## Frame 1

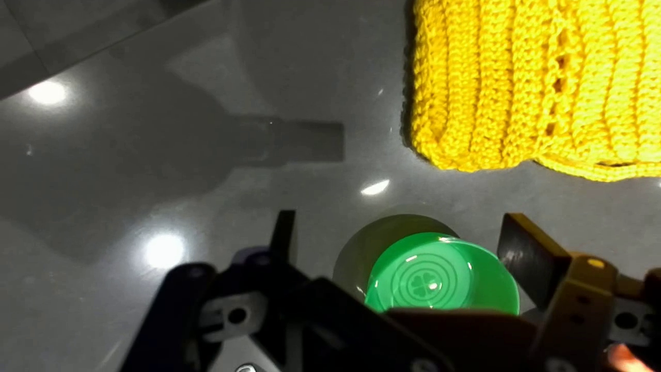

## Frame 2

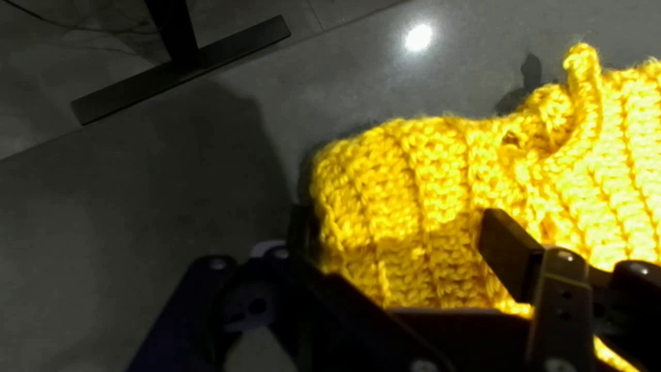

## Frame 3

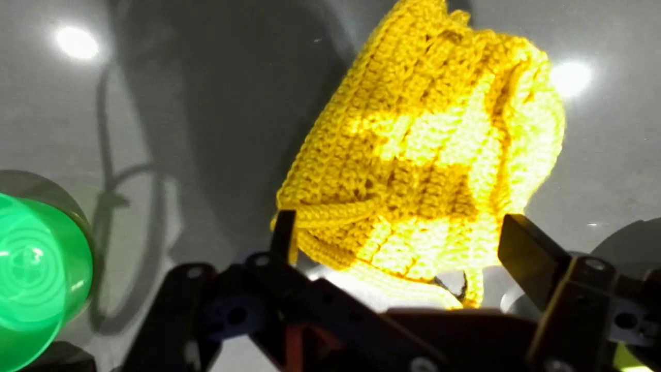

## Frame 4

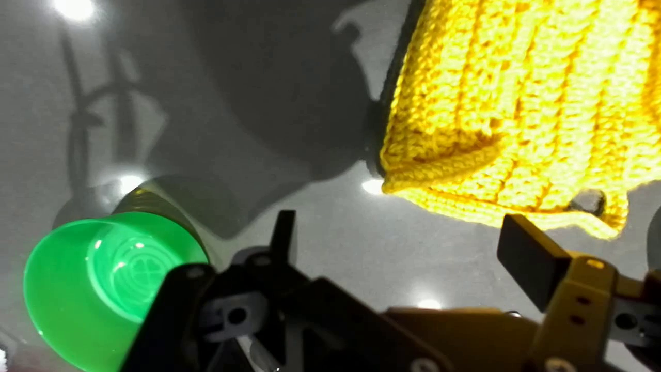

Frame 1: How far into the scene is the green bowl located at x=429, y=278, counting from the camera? Roughly 32.6 centimetres.
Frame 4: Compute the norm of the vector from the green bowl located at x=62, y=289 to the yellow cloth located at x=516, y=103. Estimated: 31.5 centimetres.
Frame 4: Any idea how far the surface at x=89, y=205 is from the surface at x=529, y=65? 29.7 centimetres or so.
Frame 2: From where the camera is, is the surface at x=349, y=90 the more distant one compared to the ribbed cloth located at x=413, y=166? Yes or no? Yes
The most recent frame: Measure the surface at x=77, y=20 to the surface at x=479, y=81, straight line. roughly 24.4 centimetres
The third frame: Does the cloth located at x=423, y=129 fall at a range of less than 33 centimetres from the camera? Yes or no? Yes
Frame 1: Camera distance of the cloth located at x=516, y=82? The camera is 26.8 centimetres from the cloth located at x=516, y=82.
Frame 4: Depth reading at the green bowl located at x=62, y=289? 26.7 centimetres, roughly.
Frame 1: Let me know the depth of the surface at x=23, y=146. Roughly 28.3 centimetres.
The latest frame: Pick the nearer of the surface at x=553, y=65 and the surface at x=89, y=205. The surface at x=553, y=65, it seems.
